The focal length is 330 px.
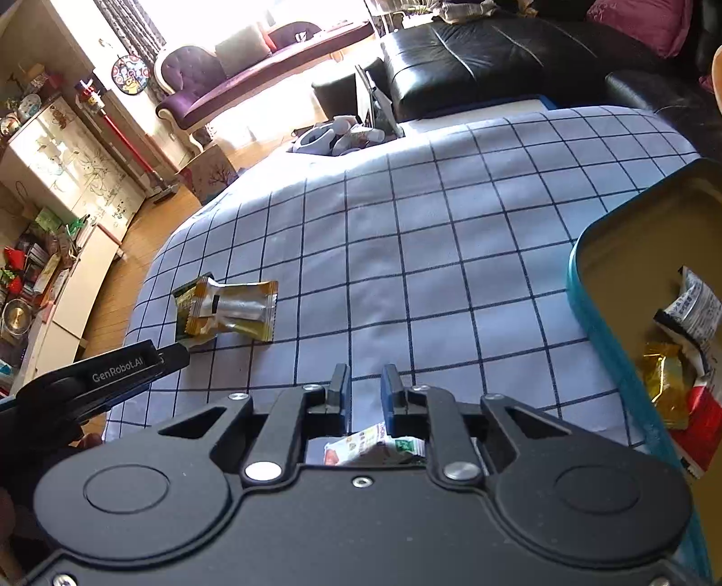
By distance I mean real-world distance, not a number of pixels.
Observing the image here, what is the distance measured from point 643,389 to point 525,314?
3.50 inches

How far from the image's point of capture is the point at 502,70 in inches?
31.77

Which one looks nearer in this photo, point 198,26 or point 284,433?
point 284,433

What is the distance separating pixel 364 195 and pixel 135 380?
221 millimetres

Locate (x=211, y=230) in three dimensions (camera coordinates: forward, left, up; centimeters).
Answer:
(33.9, 16.6, 6.9)

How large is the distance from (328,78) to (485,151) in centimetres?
151.8

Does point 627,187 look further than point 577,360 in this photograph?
Yes

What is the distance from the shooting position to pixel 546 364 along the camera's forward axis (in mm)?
169

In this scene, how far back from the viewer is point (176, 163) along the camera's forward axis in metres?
2.16

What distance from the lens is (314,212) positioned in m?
0.29

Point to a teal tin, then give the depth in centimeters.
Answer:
(600, 316), 14.0 centimeters

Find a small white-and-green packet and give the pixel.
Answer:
(375, 446)

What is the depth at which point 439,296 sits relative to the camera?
216 mm

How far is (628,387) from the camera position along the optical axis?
0.13m

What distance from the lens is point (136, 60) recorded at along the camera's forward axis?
1667mm

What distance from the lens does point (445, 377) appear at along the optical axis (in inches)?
7.42

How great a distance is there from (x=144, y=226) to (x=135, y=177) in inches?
21.10

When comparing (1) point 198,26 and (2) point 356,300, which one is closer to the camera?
(2) point 356,300

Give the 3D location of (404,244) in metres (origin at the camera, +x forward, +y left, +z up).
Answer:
(0.244, -0.029, 0.036)
